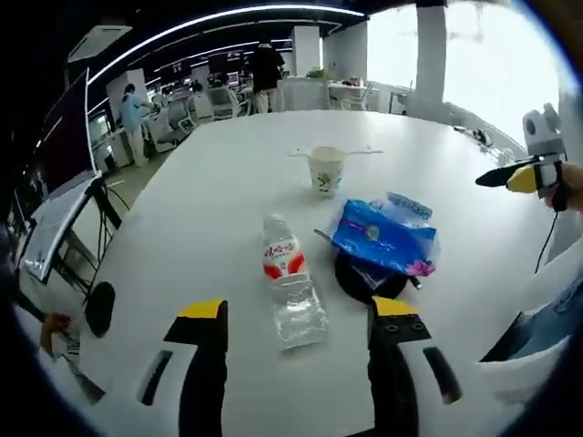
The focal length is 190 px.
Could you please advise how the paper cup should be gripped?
Gently, without crushing it
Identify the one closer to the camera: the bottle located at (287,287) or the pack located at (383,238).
the bottle
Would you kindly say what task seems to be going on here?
A two-gripper robot seems to be getting ready to handle items on a table.
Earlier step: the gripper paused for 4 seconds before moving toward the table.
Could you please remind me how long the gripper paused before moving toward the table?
4 seconds
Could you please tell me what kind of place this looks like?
An open-plan office
